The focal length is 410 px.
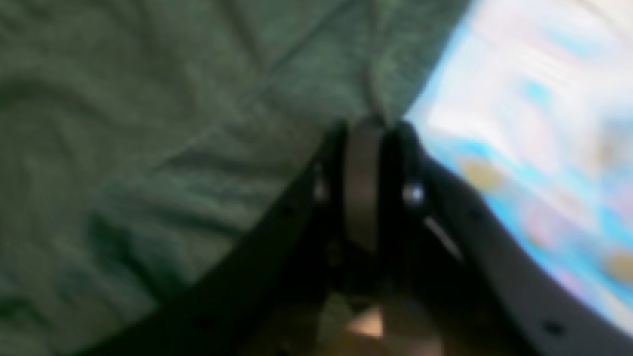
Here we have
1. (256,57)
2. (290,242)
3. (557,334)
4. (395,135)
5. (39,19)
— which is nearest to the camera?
(557,334)

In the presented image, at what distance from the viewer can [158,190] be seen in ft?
0.480

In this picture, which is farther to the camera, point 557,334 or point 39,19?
point 39,19

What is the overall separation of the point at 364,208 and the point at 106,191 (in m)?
0.100

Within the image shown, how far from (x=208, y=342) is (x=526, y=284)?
0.152 feet

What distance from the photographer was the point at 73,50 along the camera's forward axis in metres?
0.168

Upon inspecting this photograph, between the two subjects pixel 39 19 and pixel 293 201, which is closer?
pixel 293 201

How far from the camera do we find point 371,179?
0.093 meters

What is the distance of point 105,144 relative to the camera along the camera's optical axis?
15.5cm

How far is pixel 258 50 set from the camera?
5.31 inches

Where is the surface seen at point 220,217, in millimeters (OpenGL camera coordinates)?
(-30, -13, -141)

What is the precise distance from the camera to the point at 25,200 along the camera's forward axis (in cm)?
16.8

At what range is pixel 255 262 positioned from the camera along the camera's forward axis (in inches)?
2.88

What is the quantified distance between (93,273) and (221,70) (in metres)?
0.086

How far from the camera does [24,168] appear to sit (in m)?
0.168

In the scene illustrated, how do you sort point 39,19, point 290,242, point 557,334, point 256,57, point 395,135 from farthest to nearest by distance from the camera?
1. point 39,19
2. point 256,57
3. point 395,135
4. point 290,242
5. point 557,334

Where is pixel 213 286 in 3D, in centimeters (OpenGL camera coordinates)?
(-1.6, -1.7, -6.8)

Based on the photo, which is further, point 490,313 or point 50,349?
point 50,349

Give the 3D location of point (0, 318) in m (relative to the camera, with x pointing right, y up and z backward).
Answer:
(-0.118, -0.053, -0.175)

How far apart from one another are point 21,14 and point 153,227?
4.10 inches

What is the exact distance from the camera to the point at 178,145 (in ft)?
0.472

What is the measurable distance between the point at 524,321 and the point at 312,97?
0.093 metres
